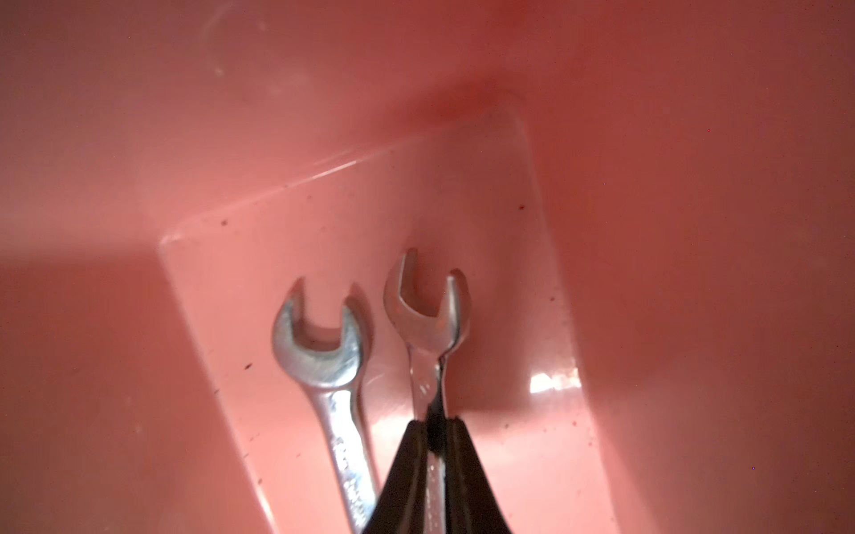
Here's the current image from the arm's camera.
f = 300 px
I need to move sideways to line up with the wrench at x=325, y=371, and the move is four centimetres left.
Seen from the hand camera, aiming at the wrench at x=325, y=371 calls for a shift up.
